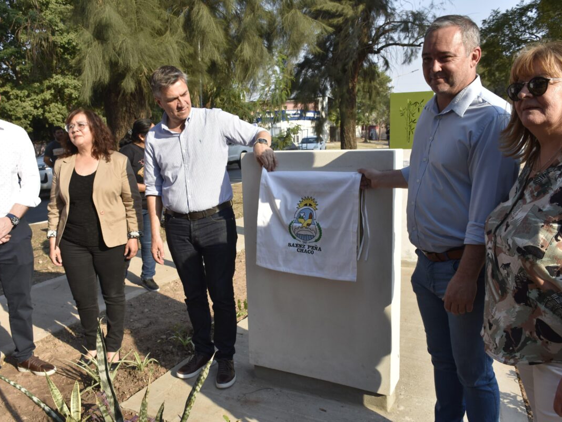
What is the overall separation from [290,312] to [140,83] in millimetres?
7188

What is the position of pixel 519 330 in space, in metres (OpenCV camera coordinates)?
(0.81, 0.41, 1.66)

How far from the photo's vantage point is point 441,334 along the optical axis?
235cm

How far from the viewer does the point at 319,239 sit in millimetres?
2815

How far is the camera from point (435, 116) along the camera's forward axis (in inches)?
86.9

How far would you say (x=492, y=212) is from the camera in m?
1.83

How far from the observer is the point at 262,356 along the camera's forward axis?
316 centimetres

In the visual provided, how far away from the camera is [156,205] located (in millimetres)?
3319

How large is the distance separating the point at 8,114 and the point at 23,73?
2.03 meters

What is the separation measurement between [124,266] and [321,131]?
1550 centimetres

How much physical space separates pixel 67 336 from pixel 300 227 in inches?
103

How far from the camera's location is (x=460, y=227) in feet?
6.92

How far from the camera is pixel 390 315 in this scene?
2682 mm

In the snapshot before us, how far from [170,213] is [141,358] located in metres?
1.24

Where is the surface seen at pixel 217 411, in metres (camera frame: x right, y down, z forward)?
(-0.38, 1.21, 2.90)

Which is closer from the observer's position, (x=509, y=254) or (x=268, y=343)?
(x=509, y=254)

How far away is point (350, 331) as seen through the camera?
2814 mm

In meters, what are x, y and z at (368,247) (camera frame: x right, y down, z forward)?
(0.49, 0.20, 2.68)

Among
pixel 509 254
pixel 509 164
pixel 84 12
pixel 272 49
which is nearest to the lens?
pixel 509 254

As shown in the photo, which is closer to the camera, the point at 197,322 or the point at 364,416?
the point at 364,416

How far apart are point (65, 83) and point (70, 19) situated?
10.8m

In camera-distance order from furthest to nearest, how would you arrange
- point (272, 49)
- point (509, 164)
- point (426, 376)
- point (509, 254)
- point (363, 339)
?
point (272, 49) > point (426, 376) > point (363, 339) > point (509, 164) > point (509, 254)

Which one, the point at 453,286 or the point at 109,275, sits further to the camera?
the point at 109,275
